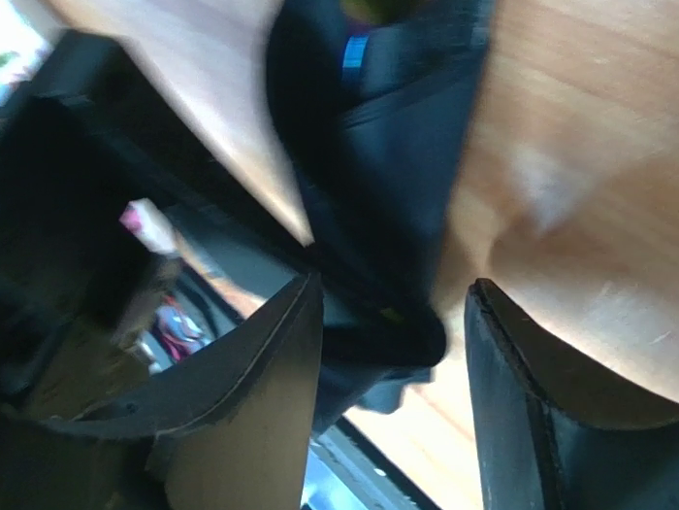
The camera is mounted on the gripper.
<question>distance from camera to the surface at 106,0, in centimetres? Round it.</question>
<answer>Estimated at 26 cm.</answer>
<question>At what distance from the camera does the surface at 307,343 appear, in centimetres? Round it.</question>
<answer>The surface at 307,343 sits about 12 cm away.</answer>
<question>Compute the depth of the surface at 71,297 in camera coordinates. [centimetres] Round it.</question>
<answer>Roughly 17 cm.</answer>
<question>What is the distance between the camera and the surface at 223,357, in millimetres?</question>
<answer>97 mm, roughly.</answer>
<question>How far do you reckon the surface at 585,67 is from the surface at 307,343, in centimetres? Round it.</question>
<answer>About 7 cm, straight-line.</answer>
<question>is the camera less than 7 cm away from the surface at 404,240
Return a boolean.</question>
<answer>false</answer>
